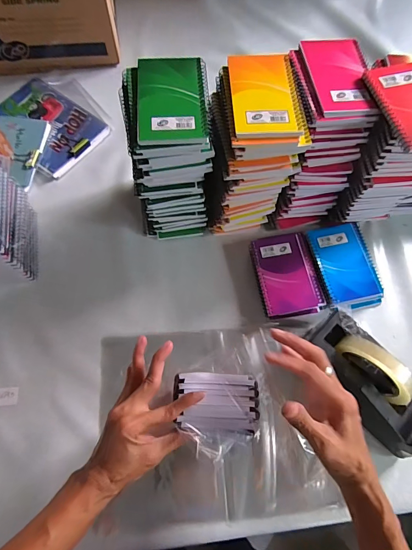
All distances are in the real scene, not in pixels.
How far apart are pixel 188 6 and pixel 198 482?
1.04m

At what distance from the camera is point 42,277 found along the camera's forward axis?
1.852 ft

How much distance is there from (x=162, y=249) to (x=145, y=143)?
0.764ft

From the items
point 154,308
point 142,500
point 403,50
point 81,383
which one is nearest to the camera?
point 142,500

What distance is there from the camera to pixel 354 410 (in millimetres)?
317

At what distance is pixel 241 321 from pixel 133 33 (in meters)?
0.72

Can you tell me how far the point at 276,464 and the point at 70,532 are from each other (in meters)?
0.27

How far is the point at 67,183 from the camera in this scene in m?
0.64

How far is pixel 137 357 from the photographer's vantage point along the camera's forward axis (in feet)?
1.31

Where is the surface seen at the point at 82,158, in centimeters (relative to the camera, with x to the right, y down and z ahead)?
(-24.1, -22.6, 65.9)

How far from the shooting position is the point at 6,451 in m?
0.47

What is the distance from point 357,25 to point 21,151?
821 mm

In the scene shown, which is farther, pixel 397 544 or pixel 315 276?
pixel 315 276

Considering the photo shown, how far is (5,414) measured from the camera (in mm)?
490

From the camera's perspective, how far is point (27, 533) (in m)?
0.32

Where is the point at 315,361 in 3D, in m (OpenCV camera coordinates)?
(0.108, 0.085, 0.333)

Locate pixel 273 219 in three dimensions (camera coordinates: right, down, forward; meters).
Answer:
(0.121, -0.100, 0.608)

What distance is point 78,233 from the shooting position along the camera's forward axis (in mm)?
593

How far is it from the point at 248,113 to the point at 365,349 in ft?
1.06

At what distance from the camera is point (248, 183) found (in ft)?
1.55

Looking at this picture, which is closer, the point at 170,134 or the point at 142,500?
the point at 170,134

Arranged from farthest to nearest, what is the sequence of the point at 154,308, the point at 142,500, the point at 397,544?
the point at 154,308 > the point at 142,500 > the point at 397,544

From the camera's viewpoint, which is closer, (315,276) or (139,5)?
(315,276)
